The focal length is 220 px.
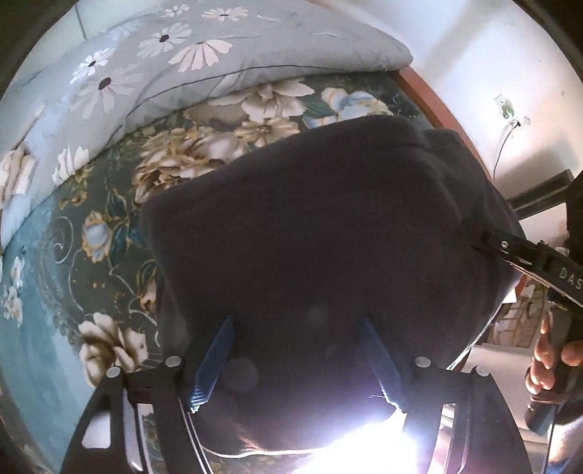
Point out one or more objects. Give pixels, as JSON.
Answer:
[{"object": "dark navy garment", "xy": [321, 226]}, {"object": "floral bedspread", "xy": [84, 263]}, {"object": "grey daisy-print duvet", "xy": [164, 62]}]

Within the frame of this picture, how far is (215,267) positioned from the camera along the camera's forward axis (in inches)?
4.78

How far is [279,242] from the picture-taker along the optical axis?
5.02 inches

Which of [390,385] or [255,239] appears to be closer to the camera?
[390,385]

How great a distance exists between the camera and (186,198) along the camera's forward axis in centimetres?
13.6

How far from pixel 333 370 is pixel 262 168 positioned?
0.132 metres

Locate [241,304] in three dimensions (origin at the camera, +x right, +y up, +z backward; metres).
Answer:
(-0.028, -0.029, -0.116)

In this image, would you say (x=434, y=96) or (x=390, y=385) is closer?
(x=390, y=385)

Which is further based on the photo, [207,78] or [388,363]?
[207,78]

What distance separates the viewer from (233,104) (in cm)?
30.2

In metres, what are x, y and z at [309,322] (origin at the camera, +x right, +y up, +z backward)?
(0.009, -0.039, -0.115)

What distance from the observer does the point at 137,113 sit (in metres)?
0.265

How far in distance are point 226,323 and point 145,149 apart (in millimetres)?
323

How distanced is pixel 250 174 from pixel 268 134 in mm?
199

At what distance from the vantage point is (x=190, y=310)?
0.113 meters

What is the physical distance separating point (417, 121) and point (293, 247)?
0.455 meters

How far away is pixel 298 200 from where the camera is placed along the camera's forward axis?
13.7cm

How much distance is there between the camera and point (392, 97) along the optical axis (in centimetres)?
37.1
